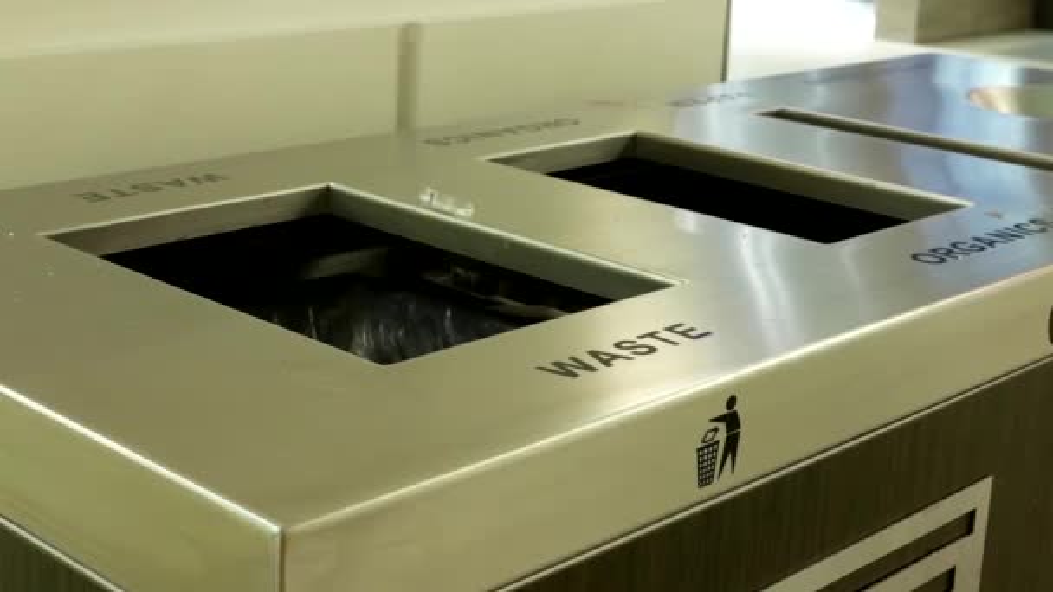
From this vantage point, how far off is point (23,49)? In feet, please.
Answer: about 4.3 feet
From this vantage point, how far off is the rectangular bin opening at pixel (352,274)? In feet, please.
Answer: about 4.1 feet
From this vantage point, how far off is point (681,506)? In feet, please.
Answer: about 3.4 feet
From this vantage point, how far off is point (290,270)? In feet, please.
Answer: about 4.1 feet
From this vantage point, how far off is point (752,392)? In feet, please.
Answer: about 3.4 feet
